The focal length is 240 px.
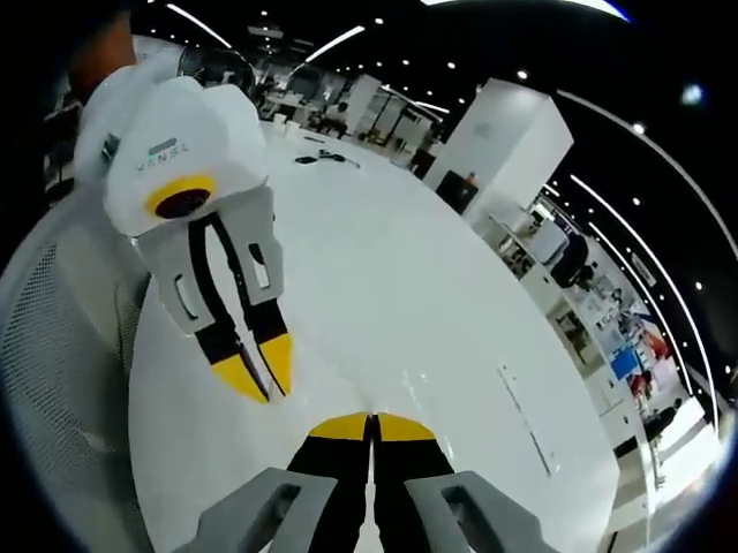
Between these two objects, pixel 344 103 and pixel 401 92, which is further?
pixel 401 92

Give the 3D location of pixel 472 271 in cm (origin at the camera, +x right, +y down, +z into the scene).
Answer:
(32.1, -7.8, 71.5)

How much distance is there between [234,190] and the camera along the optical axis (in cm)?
8.7

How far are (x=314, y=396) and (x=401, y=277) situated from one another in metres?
0.313

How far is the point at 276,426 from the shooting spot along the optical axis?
0.656 feet

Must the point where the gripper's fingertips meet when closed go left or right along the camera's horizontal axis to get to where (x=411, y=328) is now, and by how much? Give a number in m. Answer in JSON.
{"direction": "right", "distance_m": 0.056}

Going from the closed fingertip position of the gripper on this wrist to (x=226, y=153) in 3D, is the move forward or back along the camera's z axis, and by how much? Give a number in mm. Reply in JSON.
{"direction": "back", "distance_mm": 64}

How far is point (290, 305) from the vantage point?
1.023 feet

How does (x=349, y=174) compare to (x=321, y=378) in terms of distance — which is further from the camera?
(x=349, y=174)

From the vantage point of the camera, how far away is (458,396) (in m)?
0.333

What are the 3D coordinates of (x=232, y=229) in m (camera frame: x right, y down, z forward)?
(-0.074, -0.036, 0.112)

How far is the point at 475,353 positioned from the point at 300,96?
205.51 inches

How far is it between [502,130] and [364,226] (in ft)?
8.271

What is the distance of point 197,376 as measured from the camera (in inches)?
7.51

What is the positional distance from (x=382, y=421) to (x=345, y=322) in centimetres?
24.7

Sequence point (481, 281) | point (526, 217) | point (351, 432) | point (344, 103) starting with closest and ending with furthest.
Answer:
point (351, 432) → point (481, 281) → point (526, 217) → point (344, 103)

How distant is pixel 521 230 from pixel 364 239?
2284mm

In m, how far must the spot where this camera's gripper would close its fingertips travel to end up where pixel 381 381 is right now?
0.177

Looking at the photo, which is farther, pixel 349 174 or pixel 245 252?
pixel 349 174

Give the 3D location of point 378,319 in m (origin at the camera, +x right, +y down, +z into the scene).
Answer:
(0.013, 0.037, 0.374)

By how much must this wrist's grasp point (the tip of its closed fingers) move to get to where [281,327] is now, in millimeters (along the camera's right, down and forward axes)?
(-65, -36, 13)

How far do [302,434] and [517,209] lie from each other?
2.649 m

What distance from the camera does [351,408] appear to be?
25.2 cm

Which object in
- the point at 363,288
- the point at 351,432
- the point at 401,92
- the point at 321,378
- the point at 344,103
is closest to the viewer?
the point at 351,432

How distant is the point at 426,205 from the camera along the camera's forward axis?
1005mm

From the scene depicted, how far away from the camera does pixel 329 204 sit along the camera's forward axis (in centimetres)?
57.7

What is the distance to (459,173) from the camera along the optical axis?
237.5cm
